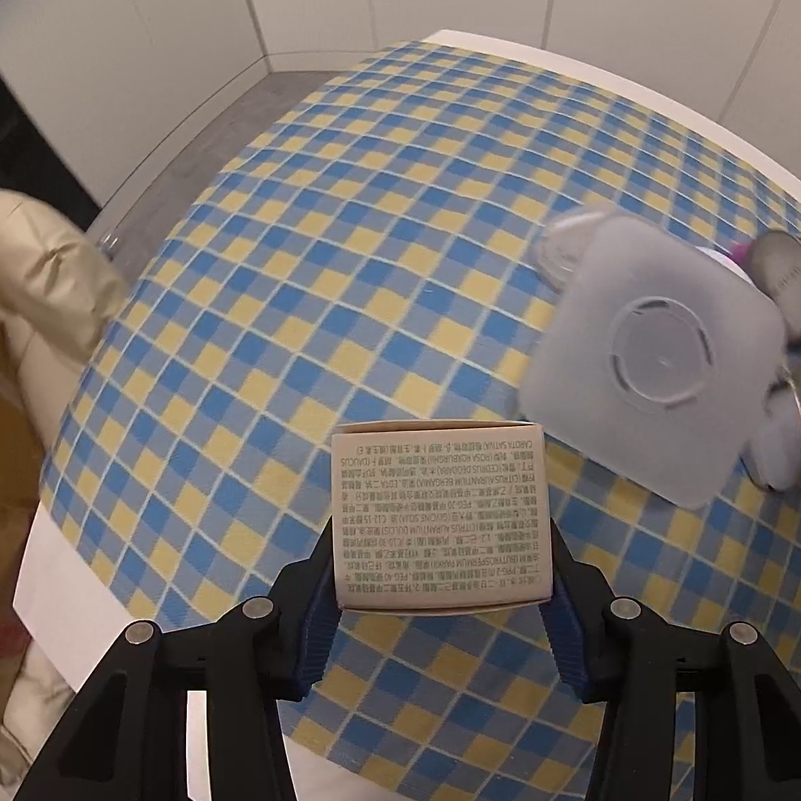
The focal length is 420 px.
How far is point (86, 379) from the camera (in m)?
0.157
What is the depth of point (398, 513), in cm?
8.9
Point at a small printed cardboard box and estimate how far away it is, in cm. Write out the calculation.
Position in the image: (439, 508)
Edges: (333, 519), (549, 514)
Apparent size = sqrt((549 - 333)^2 + (519 - 514)^2) = 216 px
True size: about 4.8 cm
Depth = focal length * true size / apparent size = 420 * 4.8 / 216 = 9.3 cm
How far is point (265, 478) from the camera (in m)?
0.144
